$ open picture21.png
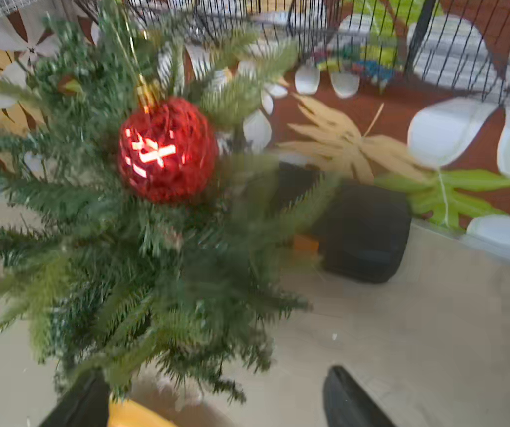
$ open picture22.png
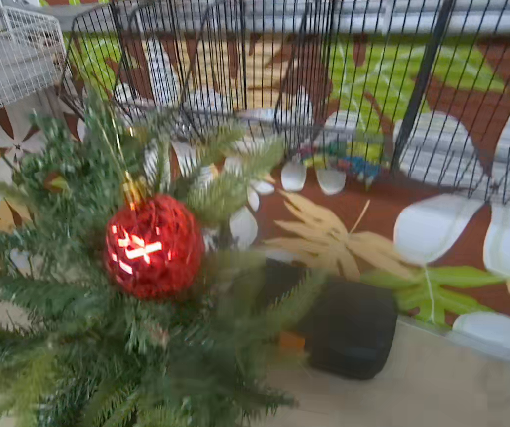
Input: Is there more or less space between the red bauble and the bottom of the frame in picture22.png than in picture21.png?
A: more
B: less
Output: B
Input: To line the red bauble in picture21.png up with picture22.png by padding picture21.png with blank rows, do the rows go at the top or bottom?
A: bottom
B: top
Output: B
